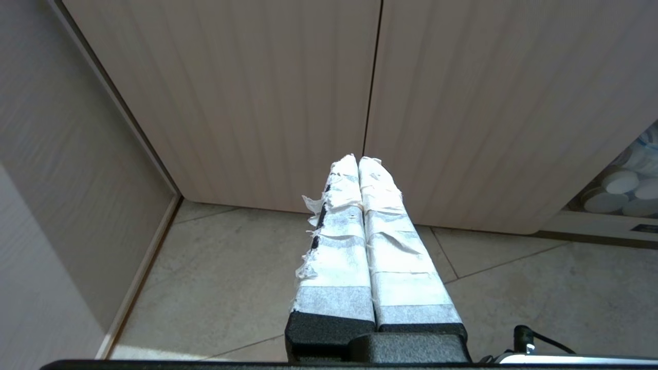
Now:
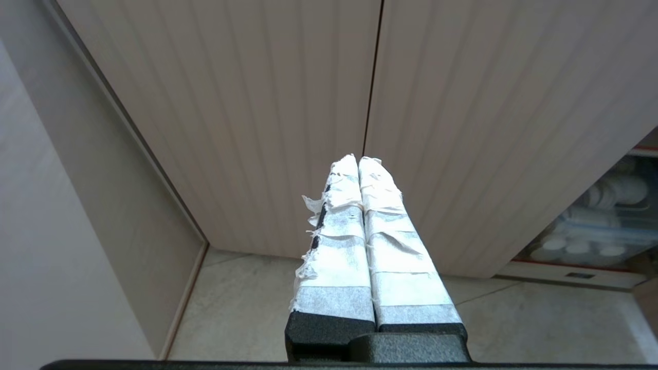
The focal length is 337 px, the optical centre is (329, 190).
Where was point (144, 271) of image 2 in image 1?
[80, 209]
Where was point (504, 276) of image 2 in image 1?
[550, 232]
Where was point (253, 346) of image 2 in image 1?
[232, 318]
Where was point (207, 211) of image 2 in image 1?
[170, 136]
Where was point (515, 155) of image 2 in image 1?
out of view
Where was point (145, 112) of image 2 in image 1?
out of view
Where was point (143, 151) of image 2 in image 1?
[67, 31]
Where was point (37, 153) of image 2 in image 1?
out of view
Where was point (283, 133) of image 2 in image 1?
out of view
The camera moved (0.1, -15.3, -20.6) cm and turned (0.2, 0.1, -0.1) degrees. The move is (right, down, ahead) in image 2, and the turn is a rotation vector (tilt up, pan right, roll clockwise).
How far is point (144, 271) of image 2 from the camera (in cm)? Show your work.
Same point in image 1: (80, 209)
Lens distortion: small
Corrected for the turn = (80, 209) rotated by (-0.2, -0.1, 0.1) degrees = (79, 210)
Parallax in x = 79 - 144 = -65 px
Pixels from centre = 79 - 329 = -250 px
Depth = (focal length * move right - pixels from centre * move ahead) / parallax = (337 * 0.1 - (-250) * (-20.6)) / (-65) = (33.7 - 5150) / (-65) = -5116.3 / (-65) = 78.7 cm
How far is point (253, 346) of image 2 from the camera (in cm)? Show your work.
Same point in image 1: (232, 318)
Lens distortion: small
Corrected for the turn = (232, 318) rotated by (-0.2, -0.1, 0.1) degrees = (231, 319)
Parallax in y = 319 - 346 = -27 px
Pixels from centre = 319 - 190 = 129 px
Depth = (focal length * move down - pixels from centre * move ahead) / parallax = (337 * (-15.3) - 129 * (-20.6)) / (-27) = (-5156.1 - (-2657.4)) / (-27) = -2498.7 / (-27) = 92.5 cm
